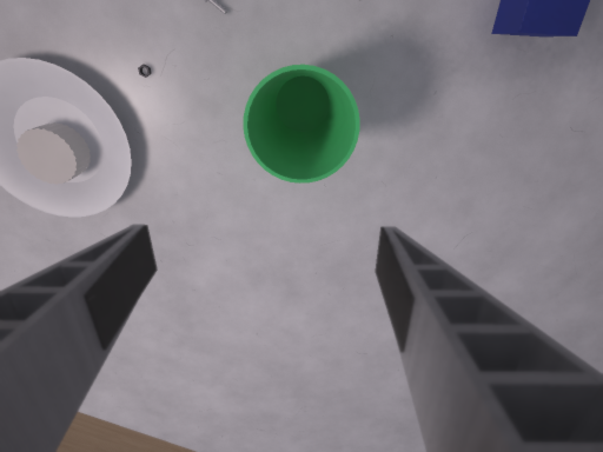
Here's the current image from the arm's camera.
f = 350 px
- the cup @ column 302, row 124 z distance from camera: 34.3 centimetres
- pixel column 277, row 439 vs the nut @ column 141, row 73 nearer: the nut @ column 141, row 73
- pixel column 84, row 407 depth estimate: 55.7 centimetres
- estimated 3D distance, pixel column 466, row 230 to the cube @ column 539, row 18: 21.1 centimetres
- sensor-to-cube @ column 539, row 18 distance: 26.3 centimetres
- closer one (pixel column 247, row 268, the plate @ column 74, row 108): the plate @ column 74, row 108
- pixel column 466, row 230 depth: 40.0 centimetres
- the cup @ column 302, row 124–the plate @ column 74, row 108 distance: 22.0 centimetres
